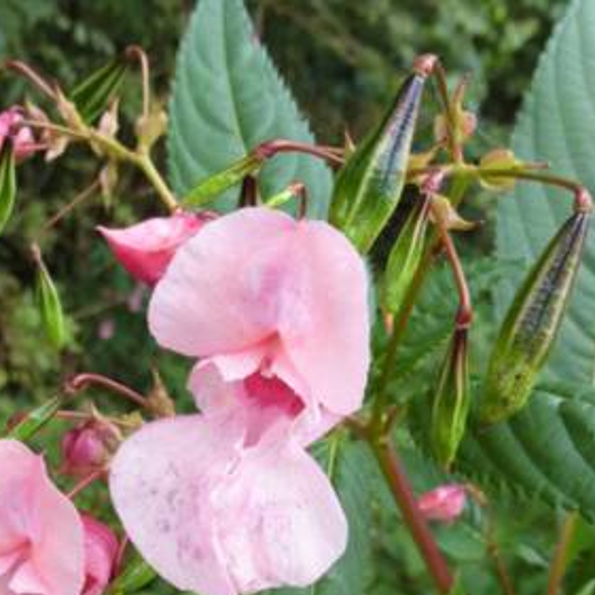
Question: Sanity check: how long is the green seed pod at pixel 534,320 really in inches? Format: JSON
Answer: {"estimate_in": 1.0}

